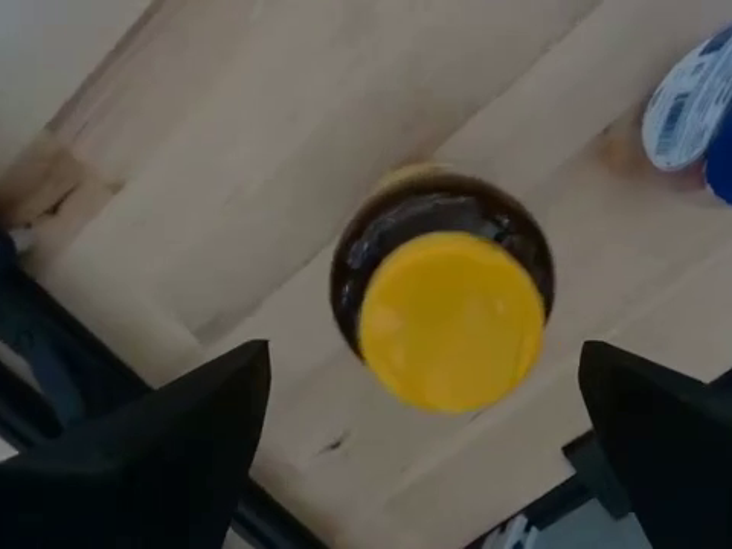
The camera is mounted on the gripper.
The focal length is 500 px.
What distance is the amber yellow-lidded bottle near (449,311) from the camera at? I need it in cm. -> It's about 12.1 cm away.
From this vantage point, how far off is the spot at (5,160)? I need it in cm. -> Somewhere near 26.1 cm.
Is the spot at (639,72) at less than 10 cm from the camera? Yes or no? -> no
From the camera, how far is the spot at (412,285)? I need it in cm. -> Estimated at 12.0 cm.
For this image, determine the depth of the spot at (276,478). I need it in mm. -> Depth: 305 mm.
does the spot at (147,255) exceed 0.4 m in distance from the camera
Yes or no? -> no
